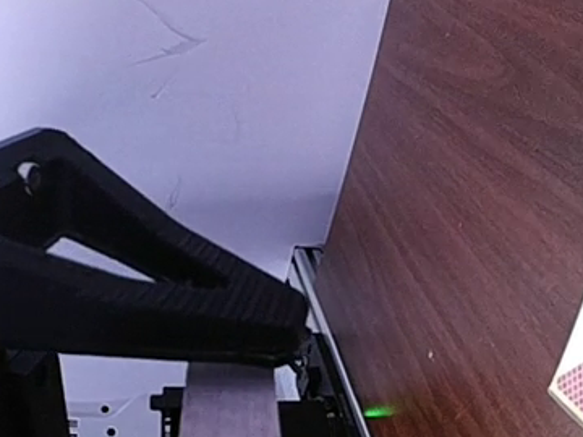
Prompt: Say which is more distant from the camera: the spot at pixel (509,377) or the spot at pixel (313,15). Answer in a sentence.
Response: Comparing the spot at pixel (509,377) with the spot at pixel (313,15), the object at greater depth is the spot at pixel (313,15).

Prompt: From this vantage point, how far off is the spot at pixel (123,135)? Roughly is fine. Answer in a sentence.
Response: From the viewpoint of this photo, the spot at pixel (123,135) is 496 millimeters away.

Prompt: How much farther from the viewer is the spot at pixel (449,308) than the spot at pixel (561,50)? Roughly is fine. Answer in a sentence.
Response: Measured from the camera, the spot at pixel (449,308) sits behind the spot at pixel (561,50) by 81 millimeters.

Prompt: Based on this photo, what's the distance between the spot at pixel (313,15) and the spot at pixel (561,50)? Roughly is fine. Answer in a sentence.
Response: A string stretched from the spot at pixel (313,15) to the spot at pixel (561,50) would measure 261 millimeters.

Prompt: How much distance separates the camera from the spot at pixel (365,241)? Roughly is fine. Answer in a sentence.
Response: From the look of it, the spot at pixel (365,241) is 441 millimeters from the camera.

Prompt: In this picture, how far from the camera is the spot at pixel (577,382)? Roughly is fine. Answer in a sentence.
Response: From where the picture was taken, the spot at pixel (577,382) is about 187 millimeters away.

